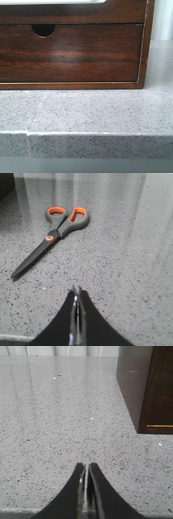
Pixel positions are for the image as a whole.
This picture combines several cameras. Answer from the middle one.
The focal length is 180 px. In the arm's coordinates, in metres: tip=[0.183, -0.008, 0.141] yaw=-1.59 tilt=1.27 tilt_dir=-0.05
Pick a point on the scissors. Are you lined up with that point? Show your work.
Scissors: pixel (54, 236)
Where the gripper would land if lowered straight down: (74, 338)
Error right in the image ≈ -0.029 m
Error up in the image ≈ 0.138 m
Image right, in the arm's axes = (cos(yaw), sin(yaw)) = (cos(-1.59), sin(-1.59)) = (-0.019, -1.000)
Image up, in the arm's axes = (-sin(yaw), cos(yaw)) = (1.000, -0.019)
Move = error right × image right + error up × image up = -0.029 × (-0.019, -1.000) + 0.138 × (1.000, -0.019) = (0.139, 0.026) m
Goal = tip + move = (0.183, -0.008) + (0.139, 0.026) = (0.322, 0.018) m
Distance to move = √(0.139² + 0.026²) = 0.141 m
Lined up (within 0.02 m)? 0.141 ≥ 0.02, so no
